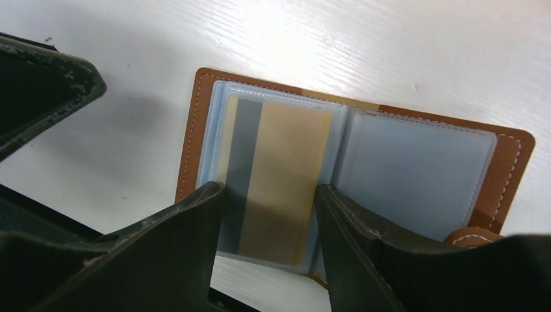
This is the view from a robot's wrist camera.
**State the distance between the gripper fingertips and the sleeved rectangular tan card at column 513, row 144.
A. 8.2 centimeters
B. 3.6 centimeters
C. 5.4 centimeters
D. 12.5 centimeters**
D. 12.5 centimeters

